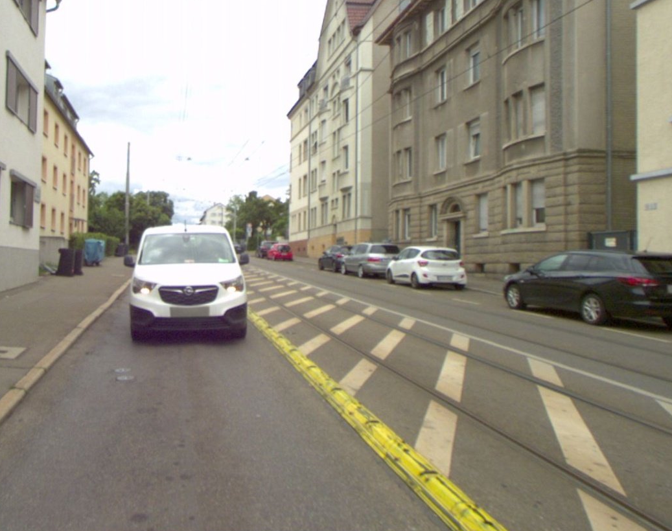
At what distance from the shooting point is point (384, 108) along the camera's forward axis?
4056 cm

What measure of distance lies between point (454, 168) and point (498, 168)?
389cm

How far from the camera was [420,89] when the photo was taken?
32.1 m

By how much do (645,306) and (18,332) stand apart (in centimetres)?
1088

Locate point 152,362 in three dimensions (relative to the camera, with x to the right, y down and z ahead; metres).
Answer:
(-2.46, 1.31, 7.55)

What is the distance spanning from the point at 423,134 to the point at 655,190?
1566 centimetres

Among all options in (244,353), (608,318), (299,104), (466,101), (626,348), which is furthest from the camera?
(299,104)

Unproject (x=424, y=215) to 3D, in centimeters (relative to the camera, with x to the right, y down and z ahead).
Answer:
(389, -256, 3199)

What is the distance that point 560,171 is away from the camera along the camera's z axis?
71.0 ft

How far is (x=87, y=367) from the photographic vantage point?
23.2 feet

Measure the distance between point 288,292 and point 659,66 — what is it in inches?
433

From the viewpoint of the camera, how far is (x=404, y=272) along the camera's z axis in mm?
22834

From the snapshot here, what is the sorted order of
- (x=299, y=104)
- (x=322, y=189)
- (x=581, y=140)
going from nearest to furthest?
(x=581, y=140) → (x=322, y=189) → (x=299, y=104)

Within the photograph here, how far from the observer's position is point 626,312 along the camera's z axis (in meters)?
12.6

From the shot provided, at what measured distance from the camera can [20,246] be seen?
14310mm

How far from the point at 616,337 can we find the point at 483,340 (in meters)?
2.80

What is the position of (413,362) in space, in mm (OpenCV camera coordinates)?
(890, 1289, 8596)

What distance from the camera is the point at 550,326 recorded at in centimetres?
1319

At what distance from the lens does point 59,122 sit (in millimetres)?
32434

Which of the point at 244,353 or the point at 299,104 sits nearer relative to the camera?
the point at 244,353

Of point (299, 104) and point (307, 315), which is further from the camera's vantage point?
point (299, 104)

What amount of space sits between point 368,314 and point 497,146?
14.0 meters

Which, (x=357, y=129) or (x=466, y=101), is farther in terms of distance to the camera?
(x=357, y=129)
